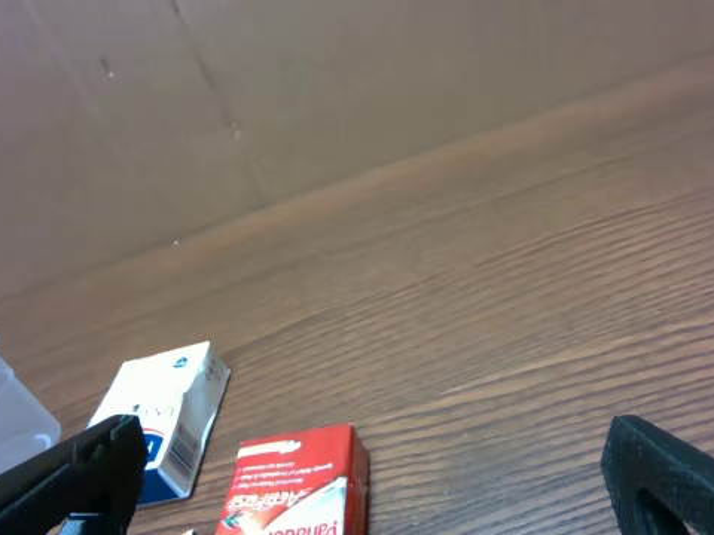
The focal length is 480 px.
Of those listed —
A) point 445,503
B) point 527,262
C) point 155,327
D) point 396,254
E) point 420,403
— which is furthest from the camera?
point 155,327

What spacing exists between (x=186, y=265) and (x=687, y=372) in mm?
496

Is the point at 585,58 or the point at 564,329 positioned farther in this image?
the point at 585,58

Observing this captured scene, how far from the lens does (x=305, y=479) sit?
248 millimetres

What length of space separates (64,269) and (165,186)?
193mm

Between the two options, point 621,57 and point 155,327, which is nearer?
point 155,327

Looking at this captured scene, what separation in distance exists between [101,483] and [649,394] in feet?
0.880

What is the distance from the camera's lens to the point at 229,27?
0.526m

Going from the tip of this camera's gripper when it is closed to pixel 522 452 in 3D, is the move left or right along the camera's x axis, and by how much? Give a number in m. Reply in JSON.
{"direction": "right", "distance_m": 0.087}

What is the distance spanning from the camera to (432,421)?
289mm

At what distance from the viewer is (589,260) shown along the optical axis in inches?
13.92

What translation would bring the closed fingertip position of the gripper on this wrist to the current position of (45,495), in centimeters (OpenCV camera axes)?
(-4.7, -0.2, -2.5)

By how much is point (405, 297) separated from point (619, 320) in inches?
6.14

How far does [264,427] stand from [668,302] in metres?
0.277

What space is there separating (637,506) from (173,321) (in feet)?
1.504

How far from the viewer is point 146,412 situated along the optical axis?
0.321m

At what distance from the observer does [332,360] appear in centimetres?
36.1

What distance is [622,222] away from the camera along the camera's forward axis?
37.7cm

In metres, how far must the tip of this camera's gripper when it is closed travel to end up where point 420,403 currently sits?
0.218

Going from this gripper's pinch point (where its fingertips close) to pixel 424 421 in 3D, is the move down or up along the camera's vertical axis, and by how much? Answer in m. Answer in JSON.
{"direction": "down", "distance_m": 0.059}

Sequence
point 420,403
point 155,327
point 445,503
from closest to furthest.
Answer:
point 445,503, point 420,403, point 155,327

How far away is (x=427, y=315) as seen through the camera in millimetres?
365

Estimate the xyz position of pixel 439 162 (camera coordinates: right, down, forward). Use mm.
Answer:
(98, -124, 570)

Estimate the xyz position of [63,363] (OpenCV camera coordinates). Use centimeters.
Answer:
(-29.1, 9.5, 48.3)

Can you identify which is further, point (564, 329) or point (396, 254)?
point (396, 254)

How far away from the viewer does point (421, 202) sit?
507 millimetres

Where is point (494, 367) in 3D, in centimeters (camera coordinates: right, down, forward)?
(8.8, 6.4, 30.6)
